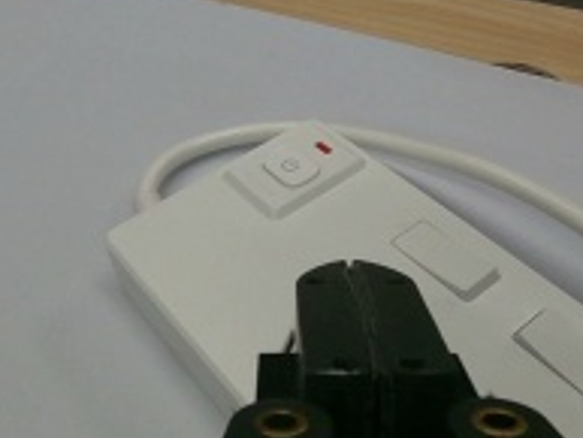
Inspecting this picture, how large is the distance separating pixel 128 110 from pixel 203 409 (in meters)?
0.153

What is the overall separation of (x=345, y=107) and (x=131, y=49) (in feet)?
0.376

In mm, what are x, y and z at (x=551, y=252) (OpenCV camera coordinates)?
(86, 11, 216)

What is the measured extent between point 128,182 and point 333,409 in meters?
0.196

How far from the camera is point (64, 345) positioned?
205 mm

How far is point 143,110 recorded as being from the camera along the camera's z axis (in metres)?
0.290

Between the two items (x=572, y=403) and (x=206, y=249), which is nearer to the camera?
(x=572, y=403)

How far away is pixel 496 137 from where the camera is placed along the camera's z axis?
26.0 cm

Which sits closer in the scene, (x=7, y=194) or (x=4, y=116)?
(x=7, y=194)

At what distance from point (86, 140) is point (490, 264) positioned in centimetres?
17.8

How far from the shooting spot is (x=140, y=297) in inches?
7.85

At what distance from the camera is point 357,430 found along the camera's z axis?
0.078 meters

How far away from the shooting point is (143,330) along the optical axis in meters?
0.207

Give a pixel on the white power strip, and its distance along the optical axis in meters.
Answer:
(502,351), 0.163 meters

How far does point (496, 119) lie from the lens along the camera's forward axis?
0.877ft

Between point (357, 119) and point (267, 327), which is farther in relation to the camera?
point (357, 119)

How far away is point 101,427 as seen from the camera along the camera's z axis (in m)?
0.184

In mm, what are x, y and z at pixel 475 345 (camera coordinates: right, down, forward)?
(47, 32, 164)
